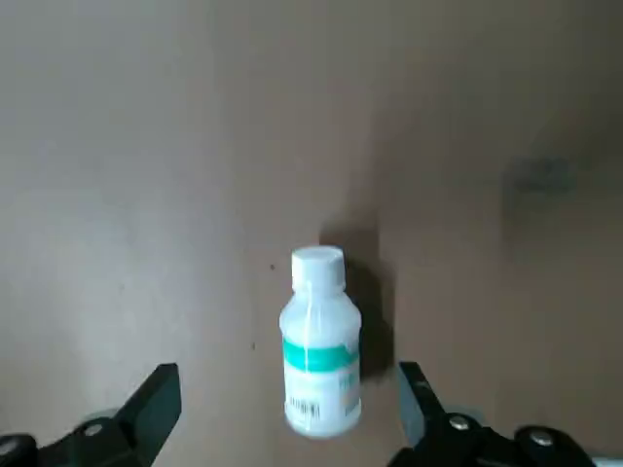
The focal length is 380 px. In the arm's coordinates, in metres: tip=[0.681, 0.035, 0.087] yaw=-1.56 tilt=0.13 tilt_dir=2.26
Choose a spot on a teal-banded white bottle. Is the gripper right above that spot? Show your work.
Teal-banded white bottle: pixel (318, 320)
Where the gripper would land: (304, 324)
Gap right in the image ≈ 0.008 m
Gap up in the image ≈ 0.002 m
Image right, in the arm's axes = (cos(yaw), sin(yaw)) = (cos(-1.56), sin(-1.56)) = (0.011, -1.000)
Image up, in the arm's axes = (-sin(yaw), cos(yaw)) = (1.000, 0.011)
Move = gap right × image right + gap up × image up = 0.008 × (0.011, -1.000) + 0.002 × (1.000, 0.011) = (0.002, -0.008) m
Goal = tip + move = (0.681, 0.035) + (0.002, -0.008) = (0.683, 0.027) m
Distance to move = √(0.002² + (-0.008)²) = 0.008 m
Lined up (within 0.02 m)? 0.008 < 0.02, so yes
